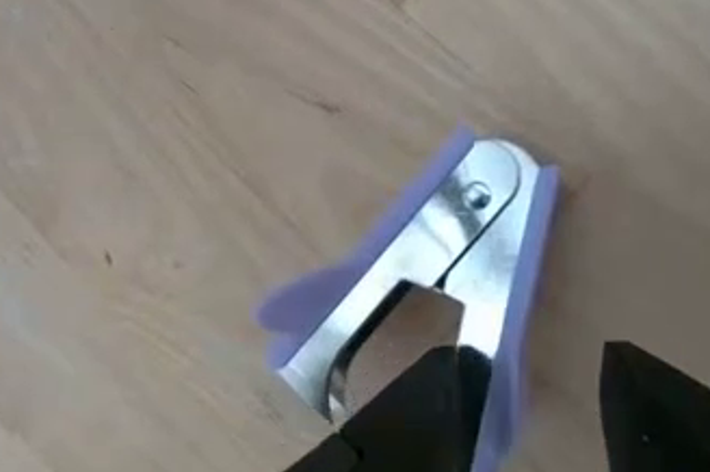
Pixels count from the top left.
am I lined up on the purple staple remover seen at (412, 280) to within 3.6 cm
Yes.
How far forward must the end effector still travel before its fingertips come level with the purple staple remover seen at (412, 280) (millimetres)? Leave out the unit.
8
